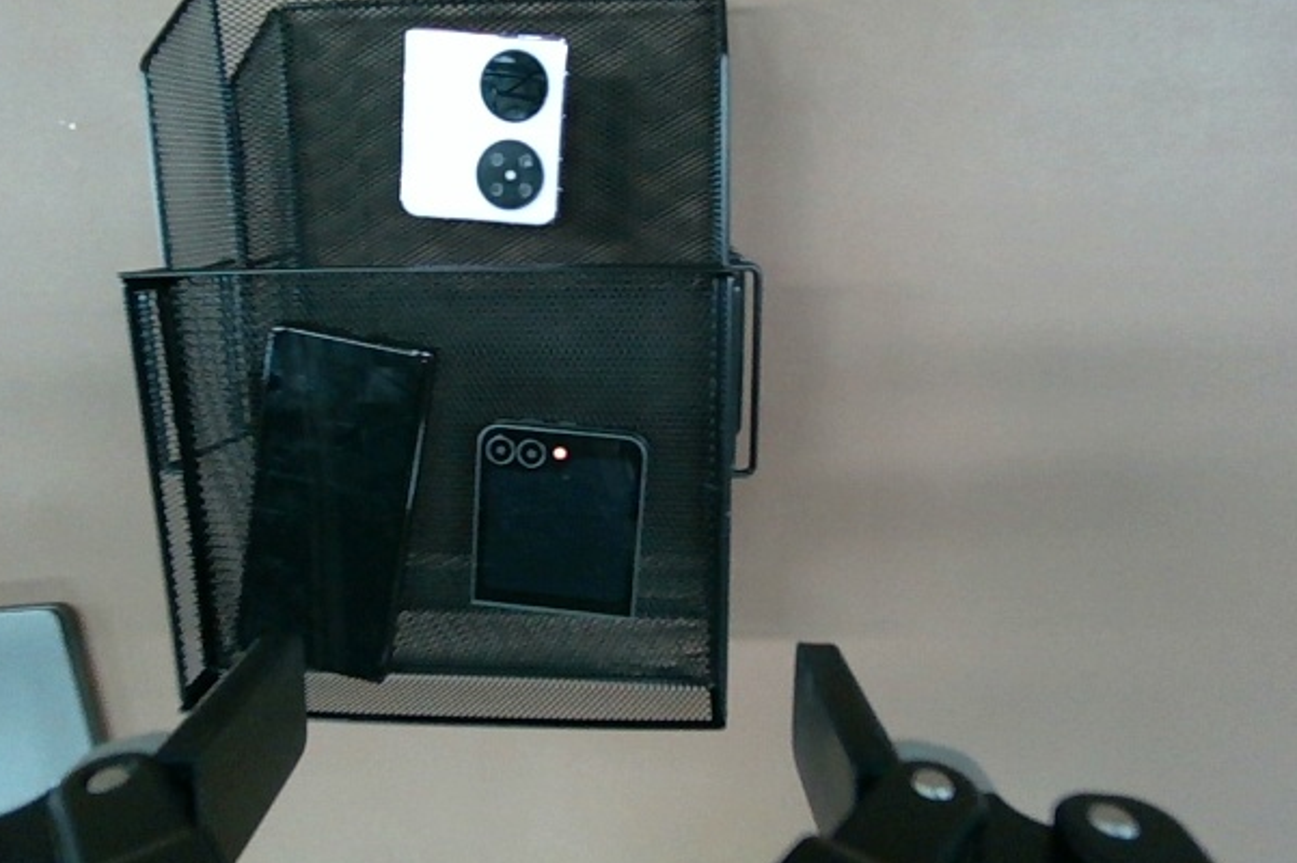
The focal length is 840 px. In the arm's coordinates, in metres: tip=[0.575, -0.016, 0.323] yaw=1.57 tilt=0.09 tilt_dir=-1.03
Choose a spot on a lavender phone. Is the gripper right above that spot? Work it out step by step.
Lavender phone: pixel (484, 126)
Where the gripper would land: (614, 430)
Gap right in the picture ≈ -0.060 m
Gap up in the picture ≈ 0.130 m
Picture right, in the arm's axes = (cos(yaw), sin(yaw)) = (cos(1.57), sin(1.57)) = (0.001, 1.000)
Picture up, in the arm's axes = (-sin(yaw), cos(yaw)) = (-1.000, 0.001)
Move = gap right · picture right + gap up · picture up = -0.060 · (0.001, 1.000) + 0.130 · (-1.000, 0.001) = (-0.130, -0.060) m
Goal = tip + move = (0.575, -0.016) + (-0.130, -0.060) = (0.445, -0.076) m
Length of the move = √((-0.130)² + (-0.060)²) = 0.143 m
Lined up (within 0.02 m)? 0.143 ≥ 0.02, so no
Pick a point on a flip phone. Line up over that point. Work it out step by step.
Flip phone: pixel (557, 516)
Where the gripper would land: (614, 430)
Gap right in the picture ≈ -0.024 m
Gap up in the picture ≈ -0.038 m
Picture right, in the arm's axes = (cos(yaw), sin(yaw)) = (cos(1.57), sin(1.57)) = (0.001, 1.000)
Picture up, in the arm's axes = (-sin(yaw), cos(yaw)) = (-1.000, 0.001)
Move = gap right · picture right + gap up · picture up = -0.024 · (0.001, 1.000) + (-0.038) · (-1.000, 0.001) = (0.038, -0.024) m
Goal = tip + move = (0.575, -0.016) + (0.038, -0.024) = (0.613, -0.040) m
Length of the move = √(0.038² + (-0.024)²) = 0.045 m
Already lined up (within 0.02 m)? 0.045 ≥ 0.02, so no
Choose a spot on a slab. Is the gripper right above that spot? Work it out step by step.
Slab: pixel (337, 499)
Where the gripper would land: (614, 430)
Gap right in the picture ≈ -0.124 m
Gap up in the picture ≈ -0.034 m
Picture right, in the arm's axes = (cos(yaw), sin(yaw)) = (cos(1.57), sin(1.57)) = (0.001, 1.000)
Picture up, in the arm's axes = (-sin(yaw), cos(yaw)) = (-1.000, 0.001)
Move = gap right · picture right + gap up · picture up = -0.124 · (0.001, 1.000) + (-0.034) · (-1.000, 0.001) = (0.034, -0.124) m
Goal = tip + move = (0.575, -0.016) + (0.034, -0.124) = (0.609, -0.140) m
Length of the move = √(0.034² + (-0.124)²) = 0.129 m
Lined up (within 0.02 m)? 0.129 ≥ 0.02, so no
